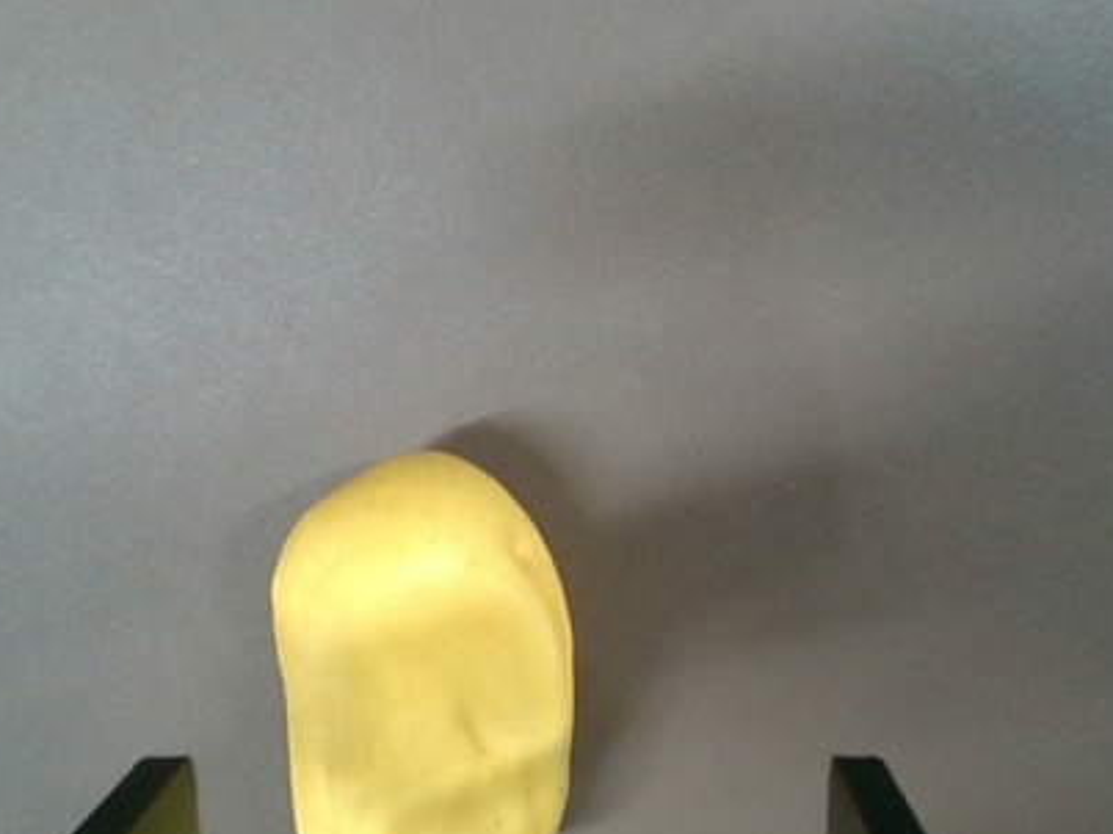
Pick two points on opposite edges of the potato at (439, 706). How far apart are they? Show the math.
Real size ~ 5.0 cm
Opposite edges: (285, 723), (576, 692)
Size in pixels = sqrt((576 - 285)**2 + (723 - 692)**2) = 293 px
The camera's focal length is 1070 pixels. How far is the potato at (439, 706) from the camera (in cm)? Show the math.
Depth = focal length * real size / size in pixels = 1070 * 5.0 / 293 = 18.3 cm
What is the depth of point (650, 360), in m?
0.207
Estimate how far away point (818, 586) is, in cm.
21.3
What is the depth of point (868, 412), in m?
0.206
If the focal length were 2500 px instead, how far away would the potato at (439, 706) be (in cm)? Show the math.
Depth = focal length * real size / size in pixels = 2500 * 5.0 / 293 = 42.7 cm
